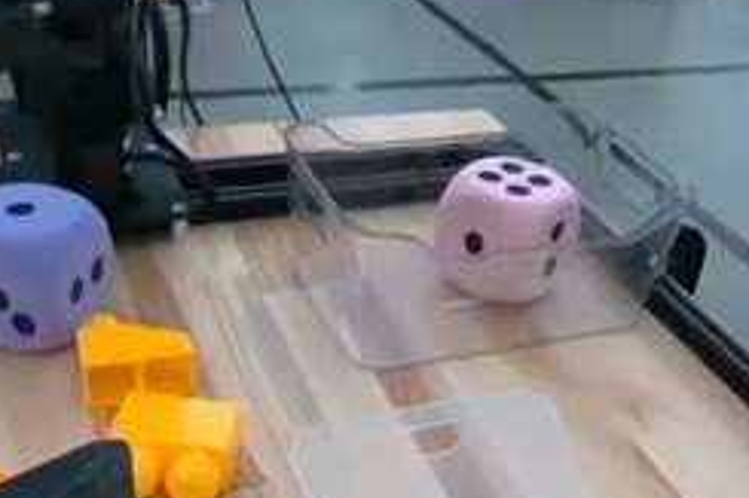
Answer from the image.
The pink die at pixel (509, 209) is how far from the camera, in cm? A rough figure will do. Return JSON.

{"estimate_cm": 68}

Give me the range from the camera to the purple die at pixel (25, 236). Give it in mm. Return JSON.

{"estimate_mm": 581}

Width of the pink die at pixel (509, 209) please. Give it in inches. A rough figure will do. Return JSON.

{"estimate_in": 4}

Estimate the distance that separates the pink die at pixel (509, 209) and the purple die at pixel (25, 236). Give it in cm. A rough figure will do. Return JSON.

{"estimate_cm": 31}

